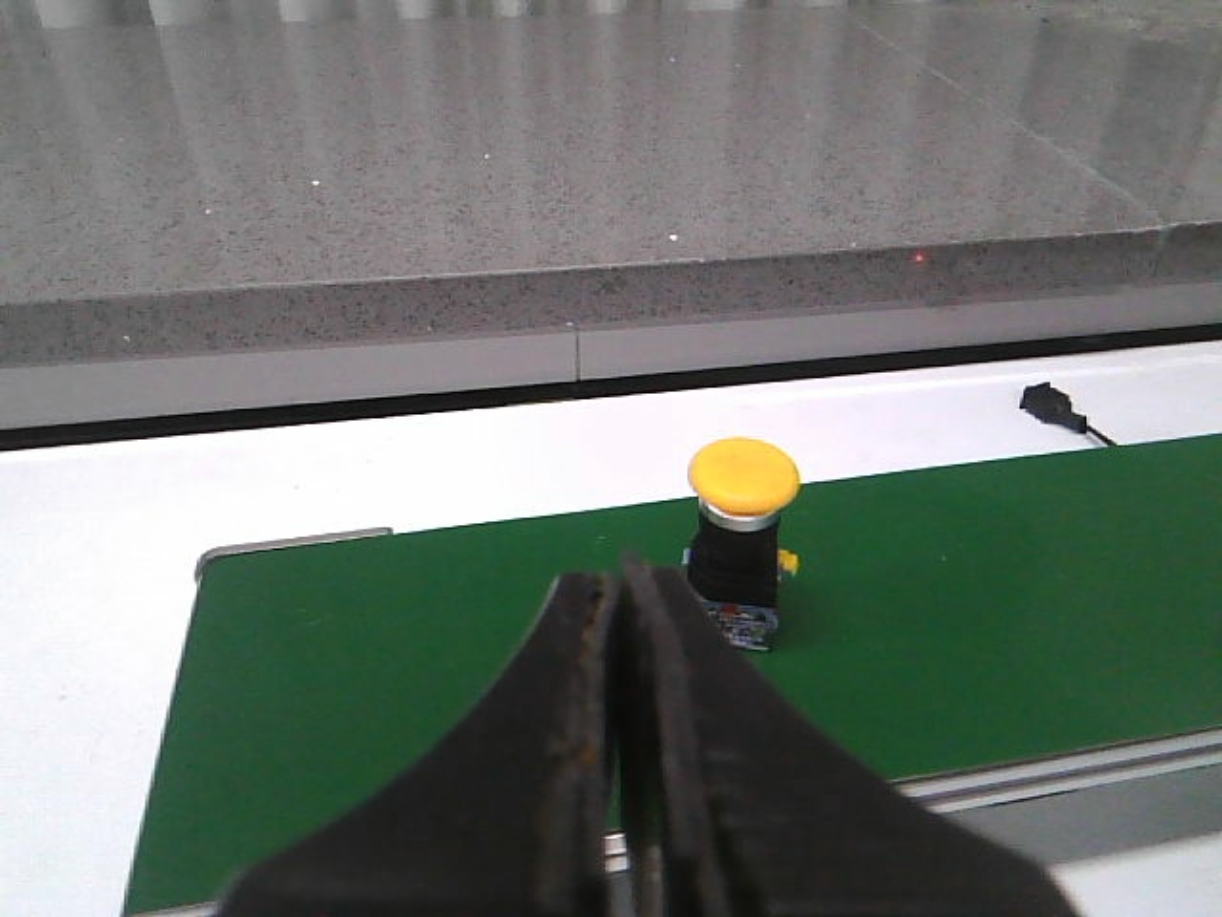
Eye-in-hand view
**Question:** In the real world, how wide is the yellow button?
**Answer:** around 3.5 centimeters

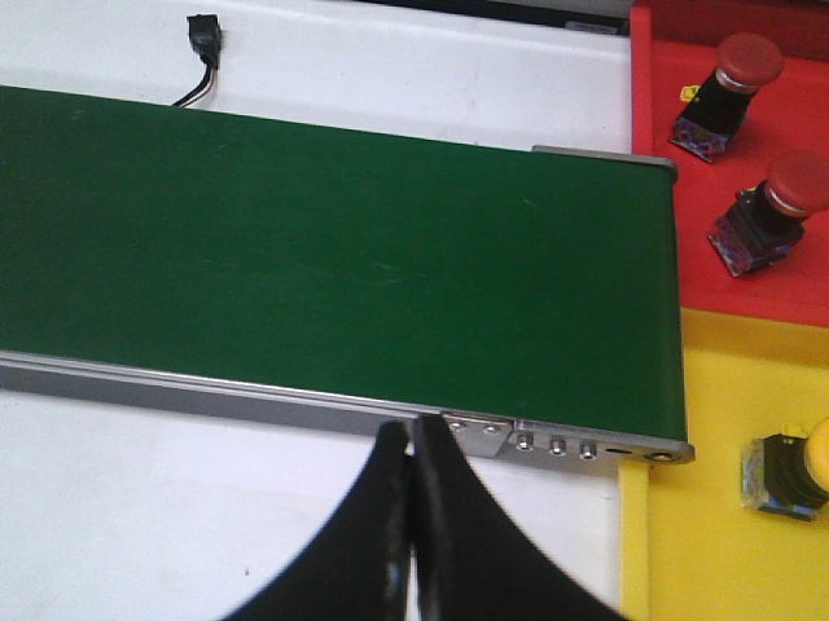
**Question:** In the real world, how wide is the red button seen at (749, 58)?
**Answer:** around 3.6 centimeters

